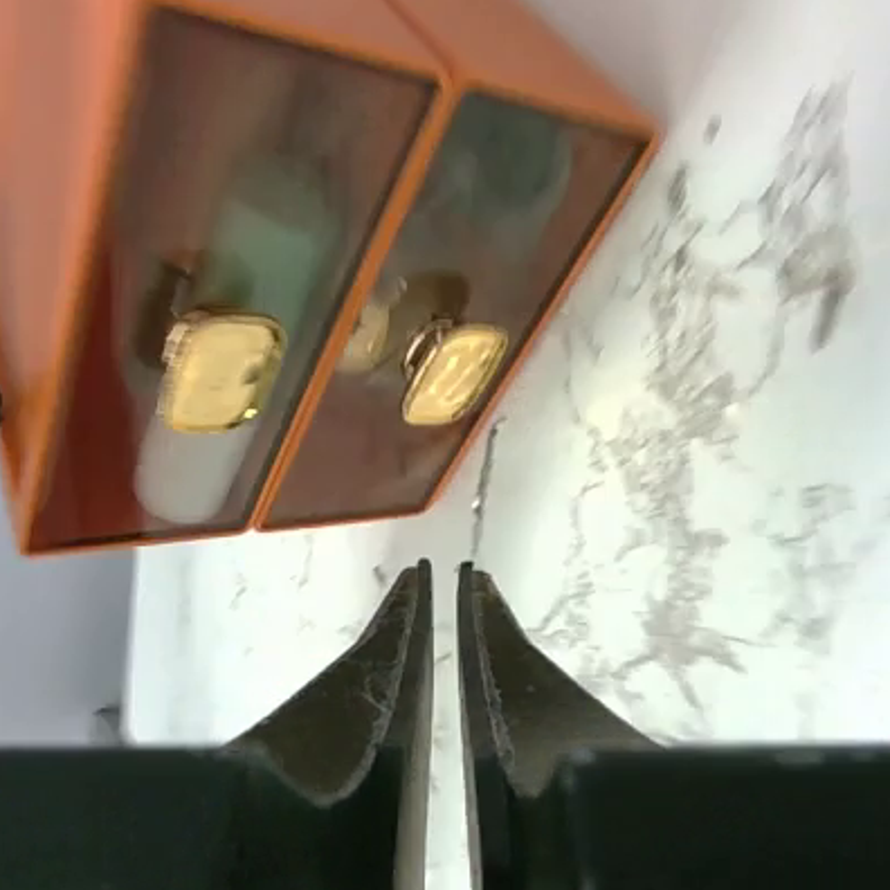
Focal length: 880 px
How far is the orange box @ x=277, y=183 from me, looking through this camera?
19.2 cm.

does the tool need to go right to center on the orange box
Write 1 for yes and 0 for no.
0

